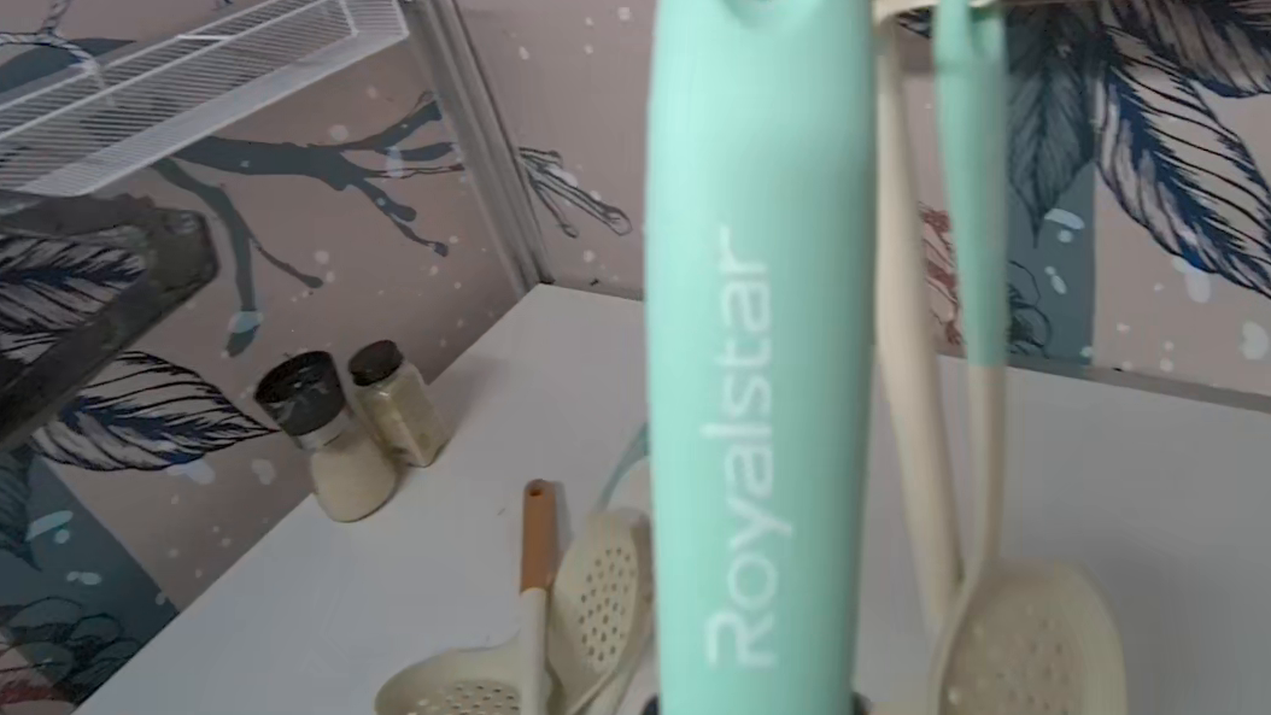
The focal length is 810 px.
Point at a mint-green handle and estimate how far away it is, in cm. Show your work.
Position in the image: (772, 575)
Opposite edges: (648, 388), (868, 392)
Apparent size = sqrt((868 - 648)^2 + (392 - 388)^2) = 220 px
Real size: about 1.8 cm
Distance = focal length * real size / apparent size = 810 * 1.8 / 220 = 6.6 cm
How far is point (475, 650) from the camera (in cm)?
56.6
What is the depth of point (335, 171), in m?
0.791
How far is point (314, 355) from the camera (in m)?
0.676
